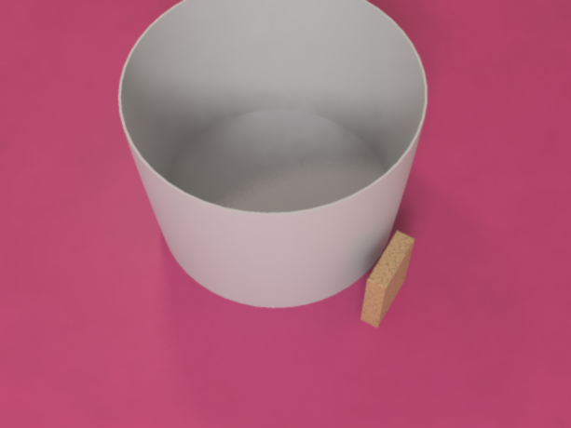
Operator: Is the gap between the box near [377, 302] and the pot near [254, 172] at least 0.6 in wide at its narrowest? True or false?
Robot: False
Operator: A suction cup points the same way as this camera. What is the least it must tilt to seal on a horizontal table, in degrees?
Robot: 32 degrees
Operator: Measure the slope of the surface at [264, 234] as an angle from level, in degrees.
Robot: 88 degrees
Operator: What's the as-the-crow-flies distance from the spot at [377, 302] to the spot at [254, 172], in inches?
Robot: 7.3 in
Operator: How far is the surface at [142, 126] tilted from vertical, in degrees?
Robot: 2 degrees
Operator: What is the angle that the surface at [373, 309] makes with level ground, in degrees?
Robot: 90 degrees
